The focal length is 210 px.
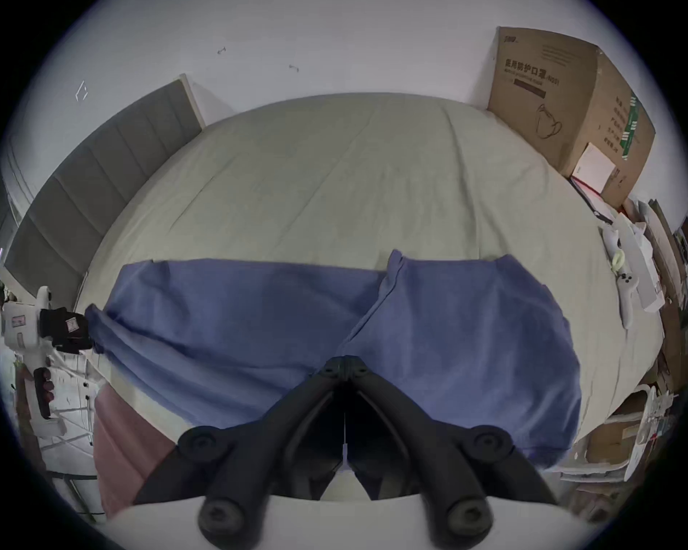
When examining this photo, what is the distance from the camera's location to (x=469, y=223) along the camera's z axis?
8.95 inches

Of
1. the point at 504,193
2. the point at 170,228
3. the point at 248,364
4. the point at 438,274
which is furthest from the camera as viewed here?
the point at 170,228

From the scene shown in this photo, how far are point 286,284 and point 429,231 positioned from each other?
171 mm

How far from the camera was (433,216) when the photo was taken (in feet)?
0.776

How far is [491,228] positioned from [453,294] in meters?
0.131

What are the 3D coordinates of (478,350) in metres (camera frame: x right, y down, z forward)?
(0.113, 0.064, 0.143)

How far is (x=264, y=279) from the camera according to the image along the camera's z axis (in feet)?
0.677

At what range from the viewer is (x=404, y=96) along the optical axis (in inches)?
24.11

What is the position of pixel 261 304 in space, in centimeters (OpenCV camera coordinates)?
(-8.1, 2.9, 19.1)

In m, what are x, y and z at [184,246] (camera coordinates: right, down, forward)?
(-0.248, -0.044, 0.256)

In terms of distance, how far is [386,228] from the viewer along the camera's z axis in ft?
0.762

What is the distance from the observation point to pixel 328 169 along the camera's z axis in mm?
309

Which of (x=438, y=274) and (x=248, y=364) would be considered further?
(x=438, y=274)

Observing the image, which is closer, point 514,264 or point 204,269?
point 514,264

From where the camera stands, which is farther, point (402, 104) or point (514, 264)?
point (402, 104)

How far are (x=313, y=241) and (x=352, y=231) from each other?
0.047 meters

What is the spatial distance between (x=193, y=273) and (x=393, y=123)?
528 millimetres

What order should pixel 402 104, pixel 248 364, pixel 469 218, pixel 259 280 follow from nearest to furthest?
pixel 248 364 < pixel 259 280 < pixel 469 218 < pixel 402 104

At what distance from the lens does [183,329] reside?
7.08 inches

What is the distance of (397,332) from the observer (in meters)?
0.158

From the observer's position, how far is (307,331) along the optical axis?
0.173 m

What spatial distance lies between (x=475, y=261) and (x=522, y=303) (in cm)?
6.9

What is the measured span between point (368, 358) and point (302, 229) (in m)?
0.166
